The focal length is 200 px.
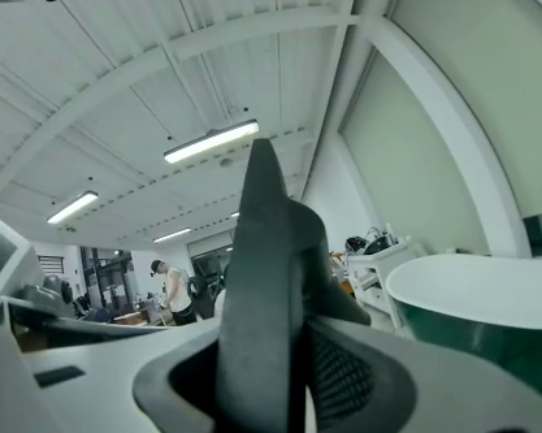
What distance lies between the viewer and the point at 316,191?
448.3 centimetres

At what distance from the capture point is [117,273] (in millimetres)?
4834

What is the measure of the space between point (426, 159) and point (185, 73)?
2.318 meters

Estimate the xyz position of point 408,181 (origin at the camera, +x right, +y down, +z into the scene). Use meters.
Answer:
(1.380, -0.358, 1.714)

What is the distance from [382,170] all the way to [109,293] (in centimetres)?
719.6

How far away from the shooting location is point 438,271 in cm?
112.4

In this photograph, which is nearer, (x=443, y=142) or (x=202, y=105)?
(x=443, y=142)

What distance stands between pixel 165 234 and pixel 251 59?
174.38 inches

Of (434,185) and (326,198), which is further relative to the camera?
(326,198)

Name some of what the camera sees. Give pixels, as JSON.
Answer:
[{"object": "floor nozzle", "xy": [258, 260]}]

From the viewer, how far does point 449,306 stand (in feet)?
3.105

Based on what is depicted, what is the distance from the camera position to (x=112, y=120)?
5.438ft

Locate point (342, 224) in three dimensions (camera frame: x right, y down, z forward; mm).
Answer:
(1319, 144, 3497)

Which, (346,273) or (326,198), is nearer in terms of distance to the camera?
(346,273)

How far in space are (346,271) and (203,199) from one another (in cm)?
332.1

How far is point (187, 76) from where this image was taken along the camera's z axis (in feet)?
5.185

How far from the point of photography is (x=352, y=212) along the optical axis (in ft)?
9.632

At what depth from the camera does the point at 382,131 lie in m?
1.851
